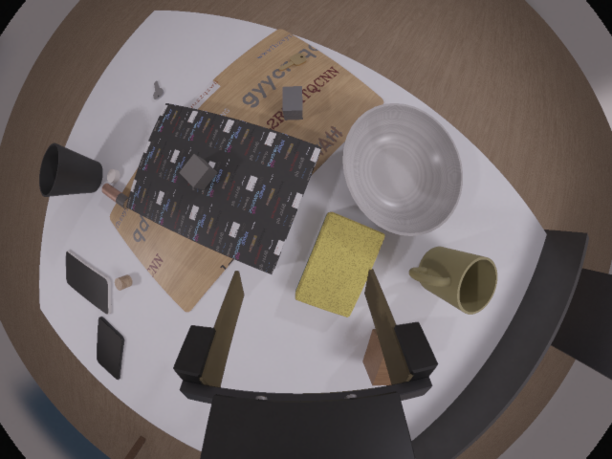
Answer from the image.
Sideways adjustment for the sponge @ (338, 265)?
right 4.0 cm
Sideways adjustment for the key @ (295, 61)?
left 1.1 cm
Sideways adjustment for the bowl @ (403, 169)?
right 13.0 cm
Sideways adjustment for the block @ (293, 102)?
left 1.2 cm
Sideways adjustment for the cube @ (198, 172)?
left 11.2 cm
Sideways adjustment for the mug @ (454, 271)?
right 16.3 cm
